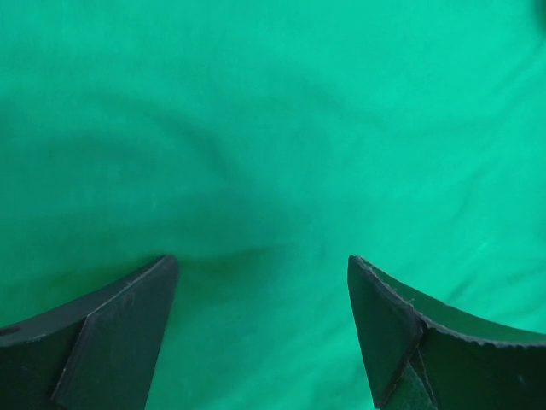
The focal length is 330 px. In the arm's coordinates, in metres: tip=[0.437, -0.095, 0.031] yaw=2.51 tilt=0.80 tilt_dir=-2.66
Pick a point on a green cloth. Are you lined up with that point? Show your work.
Green cloth: pixel (262, 141)
Spot straight below the gripper: (246, 252)
Error right in the picture ≈ 0.008 m
Error up in the picture ≈ 0.054 m
Picture right, in the arm's axes = (cos(yaw), sin(yaw)) = (cos(2.51), sin(2.51)) = (-0.807, 0.590)
Picture up, in the arm's axes = (-sin(yaw), cos(yaw)) = (-0.590, -0.807)
Move = error right · picture right + error up · picture up = 0.008 · (-0.807, 0.590) + 0.054 · (-0.590, -0.807) = (-0.038, -0.039) m
New position = tip + move = (0.437, -0.095) + (-0.038, -0.039) = (0.399, -0.134) m
Length of the move = √((-0.038)² + (-0.039)²) = 0.054 m
Lined up (within 0.02 m)? 0.054 ≥ 0.02, so no
